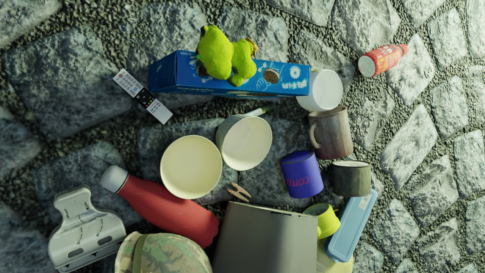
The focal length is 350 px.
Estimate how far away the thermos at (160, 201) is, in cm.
65.2
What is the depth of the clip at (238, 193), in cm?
75.0
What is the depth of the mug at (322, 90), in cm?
78.8
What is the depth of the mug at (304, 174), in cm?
79.4
